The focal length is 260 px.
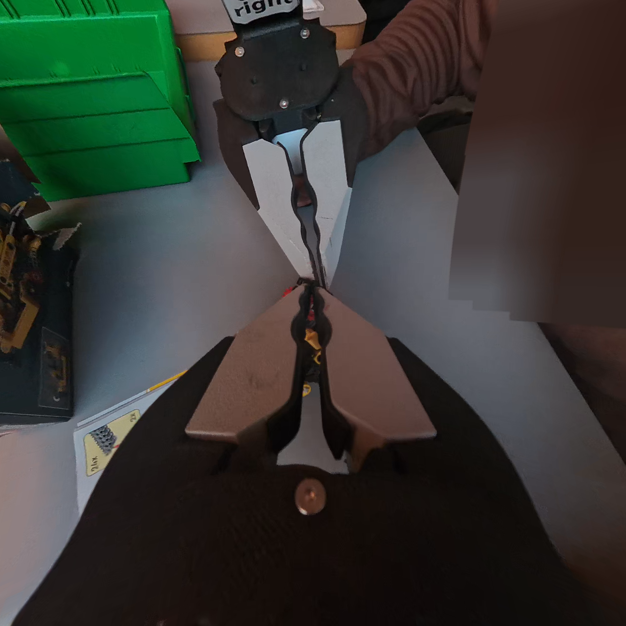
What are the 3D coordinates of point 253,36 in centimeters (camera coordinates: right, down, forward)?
(-3.6, -16.6, 15.7)

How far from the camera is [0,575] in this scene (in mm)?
160

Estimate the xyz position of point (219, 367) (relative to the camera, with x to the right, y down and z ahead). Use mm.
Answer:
(-30, 17, 83)

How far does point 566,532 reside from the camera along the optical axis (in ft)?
0.623

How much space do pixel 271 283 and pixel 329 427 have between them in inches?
7.22

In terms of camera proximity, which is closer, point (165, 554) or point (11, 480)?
point (165, 554)

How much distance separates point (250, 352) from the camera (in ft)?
0.290

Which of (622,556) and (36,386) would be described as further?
(622,556)

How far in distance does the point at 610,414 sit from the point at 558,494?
81 mm

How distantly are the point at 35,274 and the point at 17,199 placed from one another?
0.156ft

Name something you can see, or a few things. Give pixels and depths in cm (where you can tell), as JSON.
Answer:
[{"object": "model", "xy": [312, 338]}, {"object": "brown sleeve", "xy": [416, 67], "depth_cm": 26.7}]

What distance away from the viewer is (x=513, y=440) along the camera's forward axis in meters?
0.210

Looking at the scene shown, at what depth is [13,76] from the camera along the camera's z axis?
29.7cm

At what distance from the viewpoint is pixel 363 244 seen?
0.873 feet

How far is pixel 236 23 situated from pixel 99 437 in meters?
0.278

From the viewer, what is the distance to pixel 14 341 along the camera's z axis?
0.494 ft

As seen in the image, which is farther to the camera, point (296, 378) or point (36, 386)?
point (36, 386)

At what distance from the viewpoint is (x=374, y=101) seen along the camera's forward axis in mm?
258
